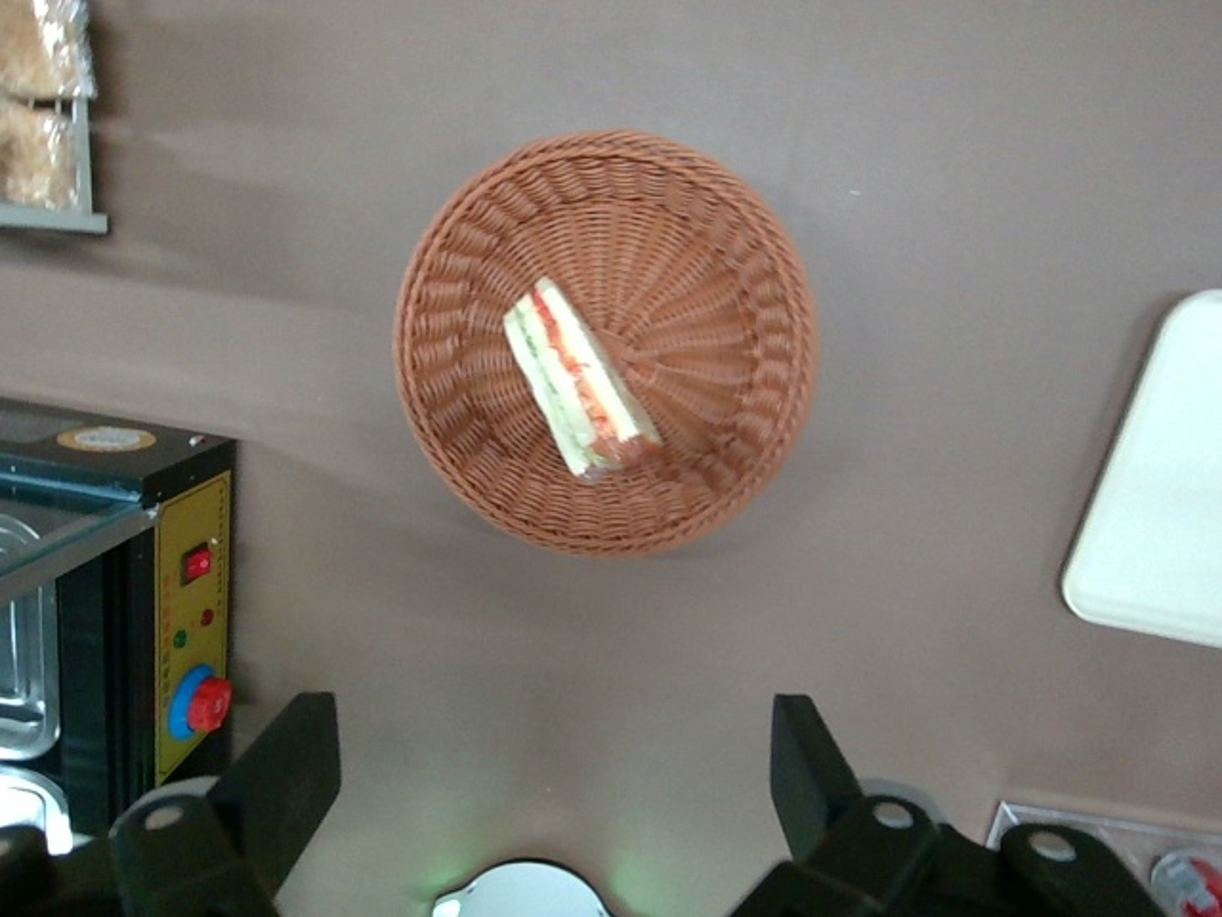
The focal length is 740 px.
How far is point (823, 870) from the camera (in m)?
0.089
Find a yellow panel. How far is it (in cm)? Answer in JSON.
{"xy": [182, 593], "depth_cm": 54.4}
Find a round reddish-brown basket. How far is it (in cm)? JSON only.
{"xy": [718, 316], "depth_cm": 54.3}
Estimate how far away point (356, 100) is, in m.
0.524
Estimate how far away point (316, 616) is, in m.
0.634
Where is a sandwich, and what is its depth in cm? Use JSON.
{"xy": [571, 381], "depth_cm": 48.3}
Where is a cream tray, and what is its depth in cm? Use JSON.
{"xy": [1165, 478], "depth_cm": 56.6}
